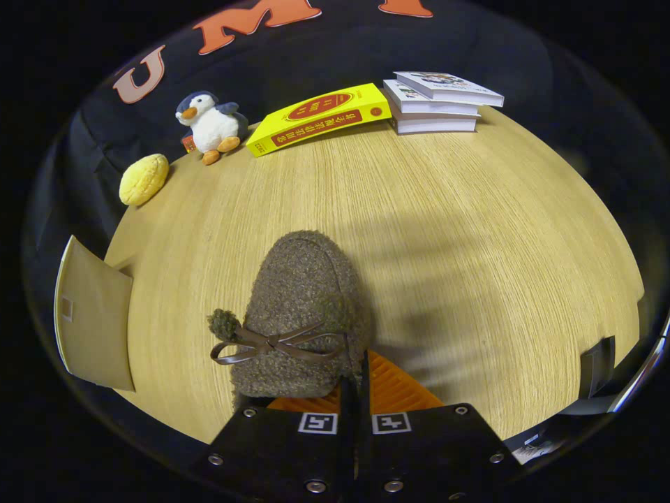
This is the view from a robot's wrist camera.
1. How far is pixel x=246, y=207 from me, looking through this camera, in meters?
0.305 m from the camera.
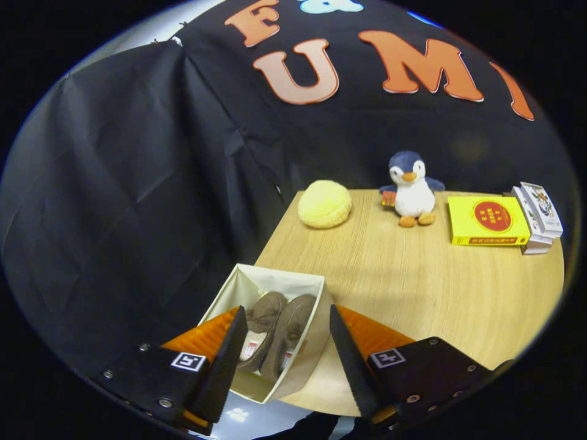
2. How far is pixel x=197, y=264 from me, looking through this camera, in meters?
0.789 m from the camera.
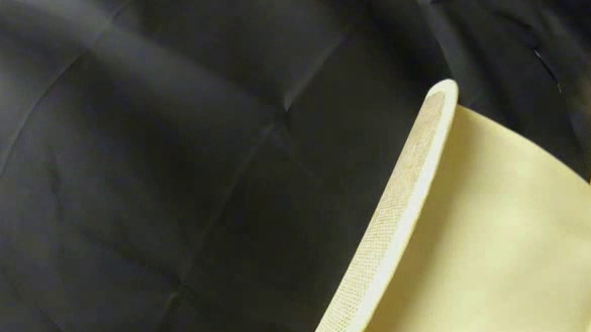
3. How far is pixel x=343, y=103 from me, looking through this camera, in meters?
0.609 m from the camera.
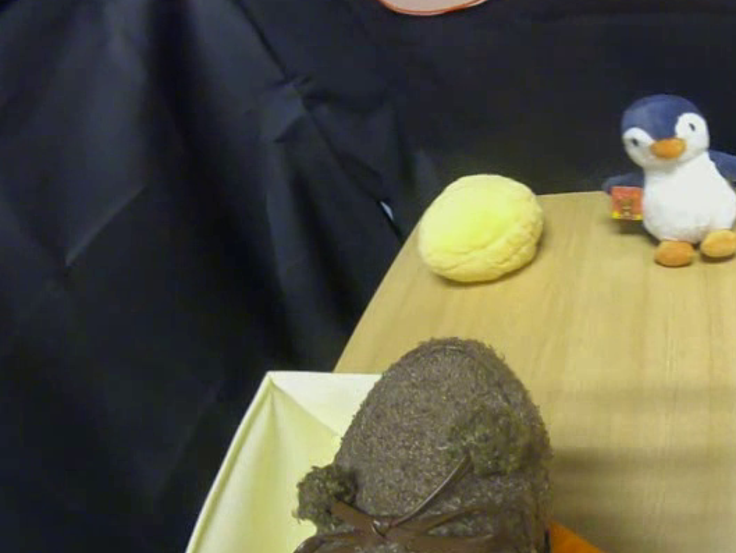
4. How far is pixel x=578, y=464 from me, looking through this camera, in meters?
0.347 m from the camera.
